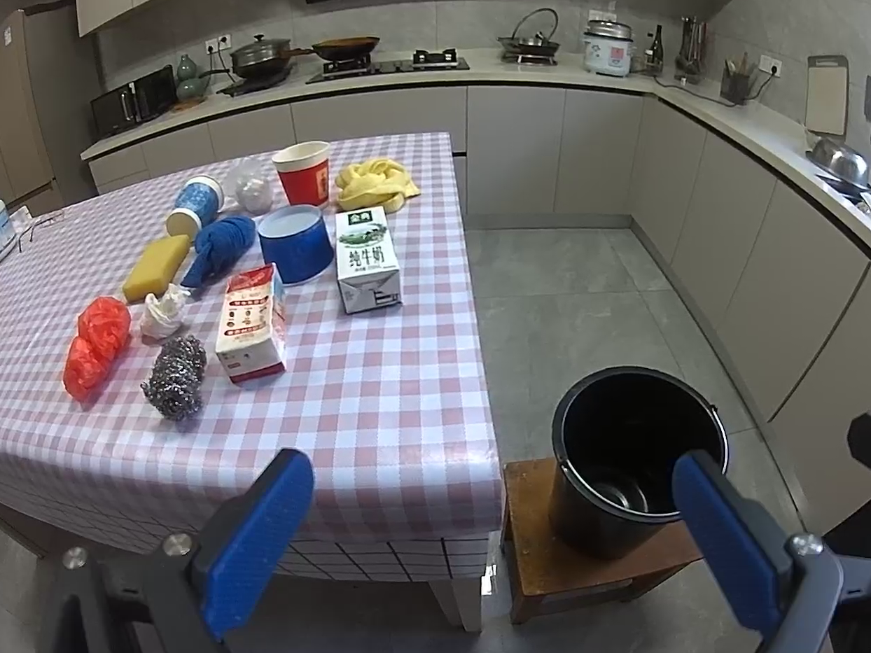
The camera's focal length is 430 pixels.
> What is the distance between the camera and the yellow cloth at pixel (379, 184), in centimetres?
approximately 49 centimetres
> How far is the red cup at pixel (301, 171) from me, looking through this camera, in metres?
approximately 0.46 metres
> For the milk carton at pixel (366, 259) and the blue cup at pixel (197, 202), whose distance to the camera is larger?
the blue cup
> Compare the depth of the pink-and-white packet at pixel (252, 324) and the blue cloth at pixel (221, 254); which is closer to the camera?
the pink-and-white packet
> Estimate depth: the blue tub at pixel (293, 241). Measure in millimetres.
approximately 377 millimetres
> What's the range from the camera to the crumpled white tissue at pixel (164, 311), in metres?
approximately 0.33 metres
